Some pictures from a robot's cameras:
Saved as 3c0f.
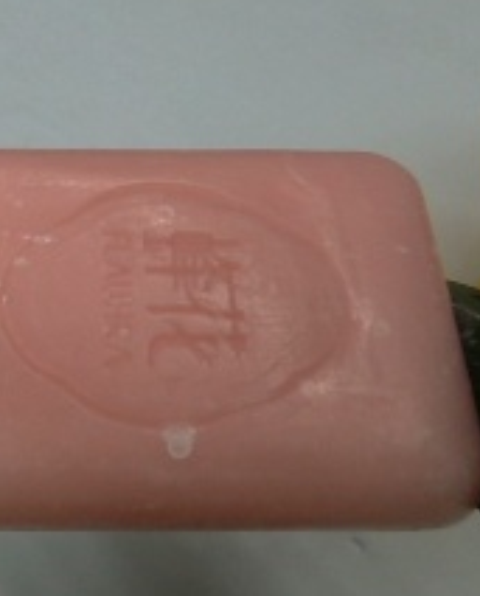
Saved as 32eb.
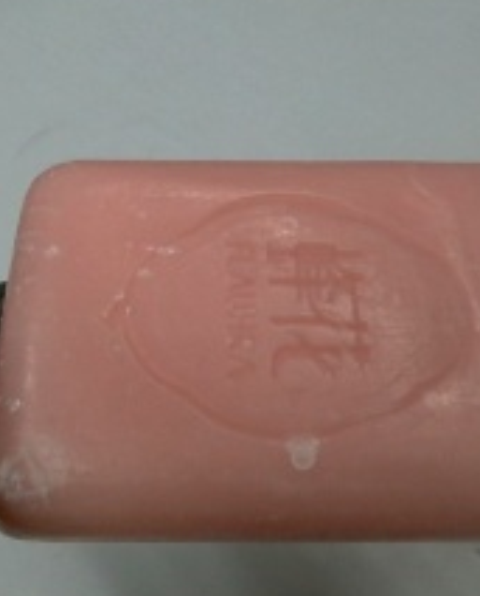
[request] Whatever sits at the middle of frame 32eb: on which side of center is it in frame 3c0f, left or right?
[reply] left
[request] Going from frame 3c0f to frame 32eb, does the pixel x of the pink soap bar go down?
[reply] no
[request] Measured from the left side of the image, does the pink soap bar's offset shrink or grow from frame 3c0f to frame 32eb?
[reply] grow
